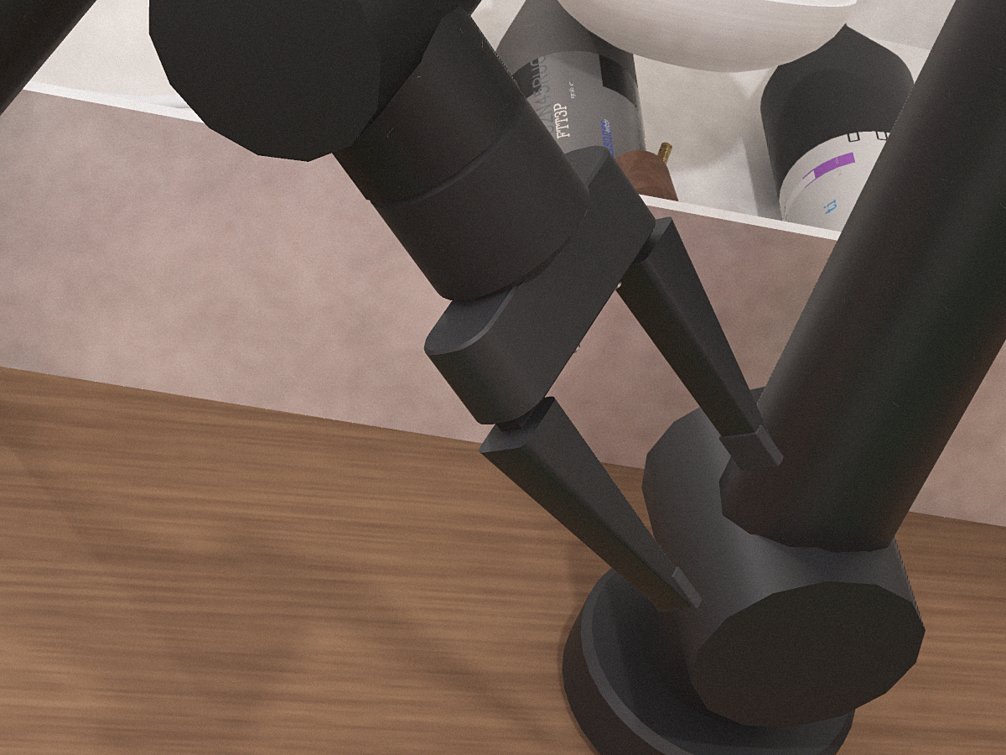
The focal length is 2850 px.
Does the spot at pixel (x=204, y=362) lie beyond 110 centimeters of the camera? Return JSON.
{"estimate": true}
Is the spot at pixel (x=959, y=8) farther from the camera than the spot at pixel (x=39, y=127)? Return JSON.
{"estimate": false}
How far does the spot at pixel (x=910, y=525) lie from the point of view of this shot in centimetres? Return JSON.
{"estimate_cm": 146}
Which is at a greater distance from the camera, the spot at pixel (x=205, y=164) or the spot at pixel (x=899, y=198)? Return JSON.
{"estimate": "spot at pixel (x=205, y=164)"}
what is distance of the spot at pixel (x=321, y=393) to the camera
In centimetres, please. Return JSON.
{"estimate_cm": 138}
